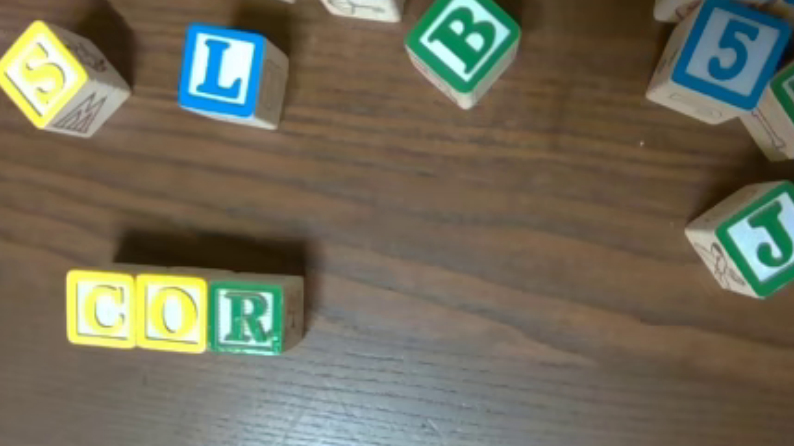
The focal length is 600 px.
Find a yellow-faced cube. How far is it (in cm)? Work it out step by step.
Location: (56, 74)
Edge pixels: (27, 115), (95, 47)
Apparent size = √((95 - 27)² + (115 - 47)²) = 96 px
Physical size ≈ 3.9 cm
Depth = focal length × physical size / apparent size = 600 × 3.9 / 96 = 24.4 cm
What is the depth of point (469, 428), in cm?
25.6
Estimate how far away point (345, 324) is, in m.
0.257
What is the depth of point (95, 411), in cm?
27.9
